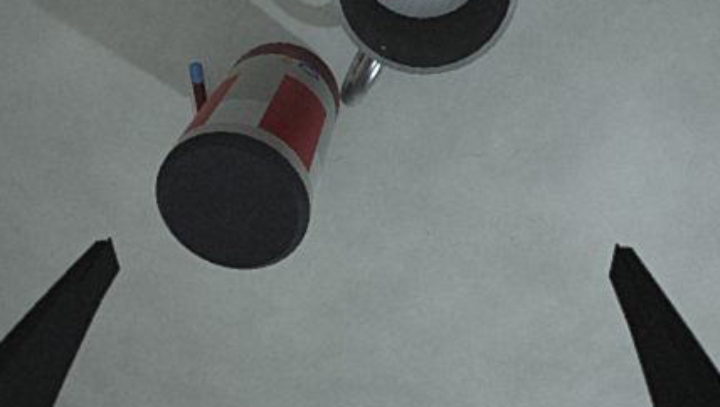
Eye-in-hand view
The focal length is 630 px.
The estimated distance from the can at pixel [251, 160] to the spot at pixel [169, 254] is twenty-one centimetres.
In camera coordinates, the can at pixel [251, 160] has a depth of twenty-four centimetres.
The distance between the camera and the spot at pixel [54, 21] comes out to thirty-four centimetres.
The spot at pixel [155, 73] is at a depth of thirty-five centimetres.
Measured point to point, the spot at pixel [535, 274] and the spot at pixel [54, 21] are thirty-five centimetres apart.
The additional distance from the camera to the spot at pixel [169, 254], beyond the spot at pixel [227, 258], is sixteen centimetres.
The spot at pixel [59, 216] lies at roughly forty-one centimetres from the camera.
